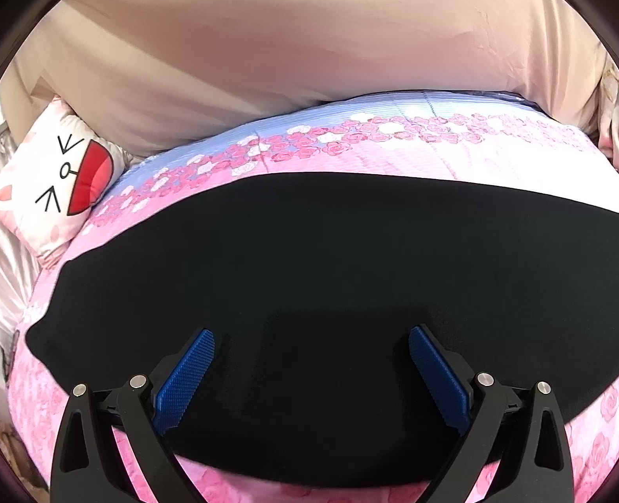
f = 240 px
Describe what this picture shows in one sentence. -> A gripper with two blue-padded fingers is held over a large plain black shape on a pink floral bedsheet, with a beige padded surface behind and a pillow with a cartoon face at the left.
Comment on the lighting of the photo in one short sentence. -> The scene is brightly lit, with the pale bedding looking almost washed out at the right.
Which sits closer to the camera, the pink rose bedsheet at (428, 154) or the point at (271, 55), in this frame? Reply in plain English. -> Looking at the pink rose bedsheet at (428, 154) and the point at (271, 55), the camera sits closer to the pink rose bedsheet.
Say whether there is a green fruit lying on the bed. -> No, there is no green fruit in view.
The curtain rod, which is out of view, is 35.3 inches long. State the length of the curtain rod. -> 35.3 inches
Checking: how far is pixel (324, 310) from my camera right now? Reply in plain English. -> Along the camera's viewing axis, pixel (324, 310) is 0.130 m out.
